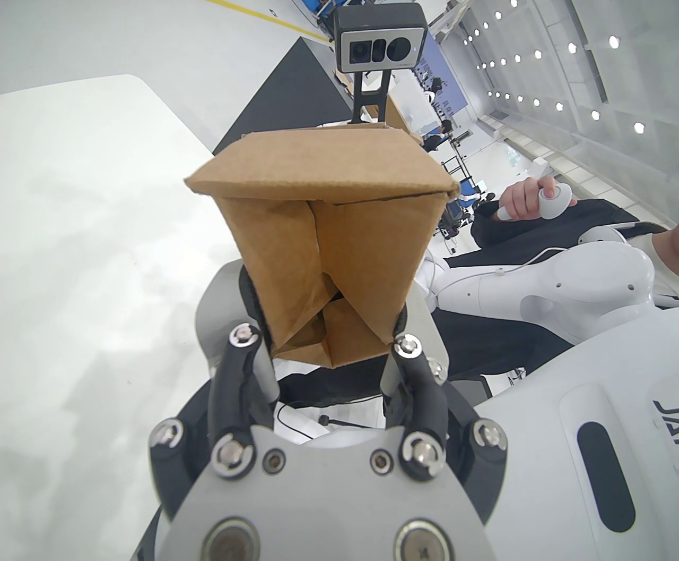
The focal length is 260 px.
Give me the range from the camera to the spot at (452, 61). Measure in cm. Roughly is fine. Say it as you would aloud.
five hundred forty-seven centimetres
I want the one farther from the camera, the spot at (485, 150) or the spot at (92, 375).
the spot at (485, 150)
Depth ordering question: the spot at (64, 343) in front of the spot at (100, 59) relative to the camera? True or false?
true
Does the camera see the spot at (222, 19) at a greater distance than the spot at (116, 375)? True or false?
true
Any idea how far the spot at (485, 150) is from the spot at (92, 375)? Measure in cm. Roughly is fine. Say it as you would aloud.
seven hundred thirty-two centimetres
